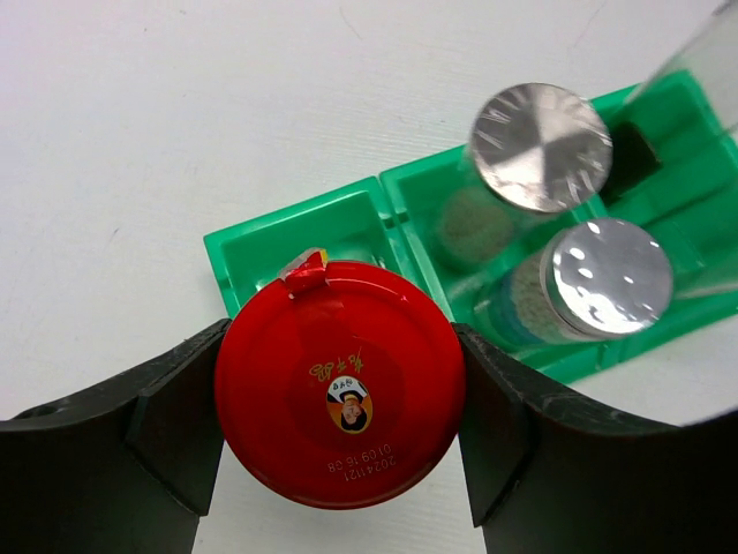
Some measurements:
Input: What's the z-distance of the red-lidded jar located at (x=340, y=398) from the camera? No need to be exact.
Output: About 11 centimeters.
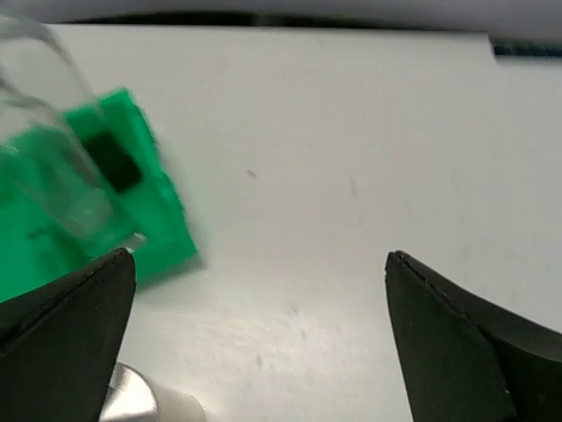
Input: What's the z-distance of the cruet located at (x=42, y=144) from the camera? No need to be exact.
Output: About 32 centimeters.
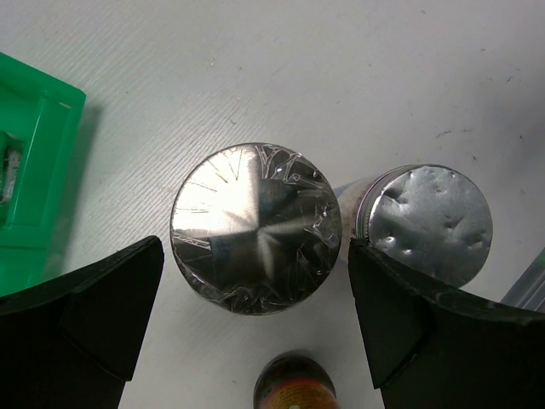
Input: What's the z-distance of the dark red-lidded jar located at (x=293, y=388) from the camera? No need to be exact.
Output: About 23 centimeters.
